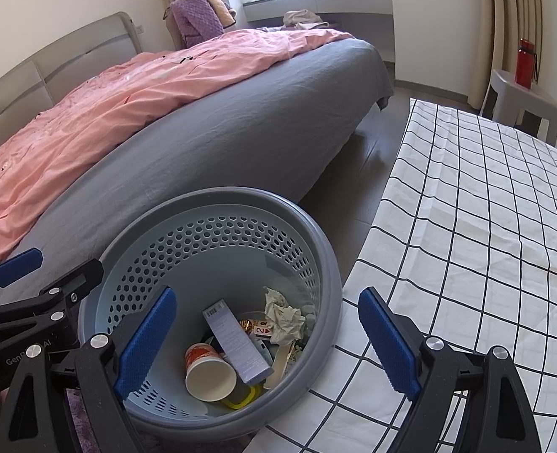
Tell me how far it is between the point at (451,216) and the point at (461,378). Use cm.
23.5

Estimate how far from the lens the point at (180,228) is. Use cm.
31.7

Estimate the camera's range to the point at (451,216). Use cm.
23.8

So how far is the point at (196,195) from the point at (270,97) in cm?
30.8

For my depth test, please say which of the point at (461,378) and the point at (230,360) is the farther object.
point at (230,360)

